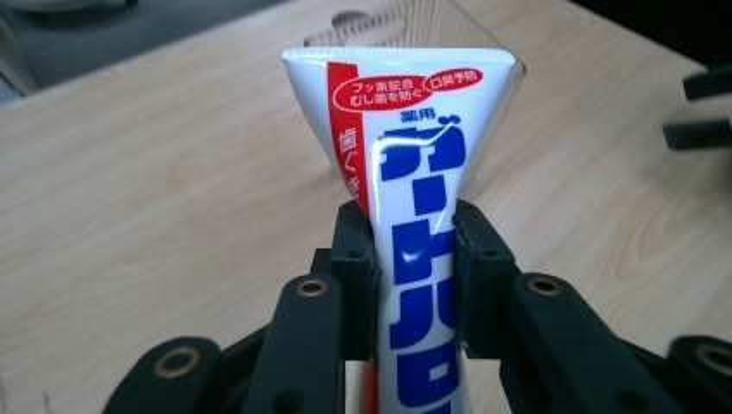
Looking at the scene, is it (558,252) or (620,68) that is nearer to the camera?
(558,252)

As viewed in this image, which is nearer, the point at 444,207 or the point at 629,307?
the point at 444,207

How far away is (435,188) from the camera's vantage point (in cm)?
8.7

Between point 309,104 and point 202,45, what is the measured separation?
39.9 centimetres

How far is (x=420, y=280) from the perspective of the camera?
0.087 m

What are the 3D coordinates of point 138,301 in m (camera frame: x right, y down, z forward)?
(-0.155, 0.064, 0.253)

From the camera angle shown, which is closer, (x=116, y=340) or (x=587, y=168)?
(x=116, y=340)

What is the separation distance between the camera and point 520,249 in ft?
0.911

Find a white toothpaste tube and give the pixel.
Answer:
(413,188)

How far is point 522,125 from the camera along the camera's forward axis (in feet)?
1.150

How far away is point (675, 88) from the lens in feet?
1.248

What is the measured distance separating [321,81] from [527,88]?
0.352 m

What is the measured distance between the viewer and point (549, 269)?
0.268m

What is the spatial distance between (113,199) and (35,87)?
57.26 inches

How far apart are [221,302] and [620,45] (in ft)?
1.605

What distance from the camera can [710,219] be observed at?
29.3 centimetres

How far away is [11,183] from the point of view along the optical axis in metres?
0.307

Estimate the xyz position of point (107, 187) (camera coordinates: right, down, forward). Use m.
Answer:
(-0.213, -0.017, 0.306)
